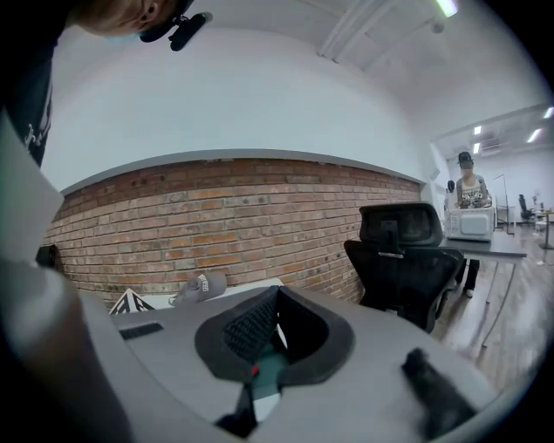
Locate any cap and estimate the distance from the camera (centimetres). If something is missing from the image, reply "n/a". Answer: (x=200, y=285), 48.7 centimeters
